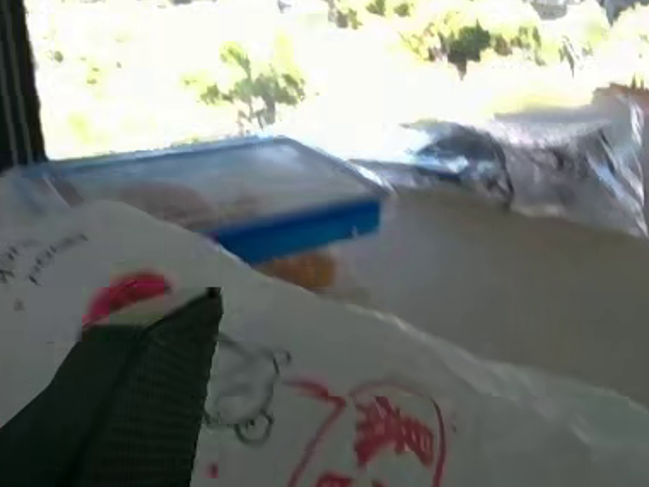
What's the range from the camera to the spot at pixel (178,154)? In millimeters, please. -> 442 millimeters
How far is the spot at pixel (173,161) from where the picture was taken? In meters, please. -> 0.430 meters
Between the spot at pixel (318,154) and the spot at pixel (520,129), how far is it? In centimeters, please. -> 25.2 centimeters
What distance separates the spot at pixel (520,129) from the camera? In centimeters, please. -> 61.1 centimeters
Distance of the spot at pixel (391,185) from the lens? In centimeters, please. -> 57.3 centimeters
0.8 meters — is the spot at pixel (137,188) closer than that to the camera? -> yes
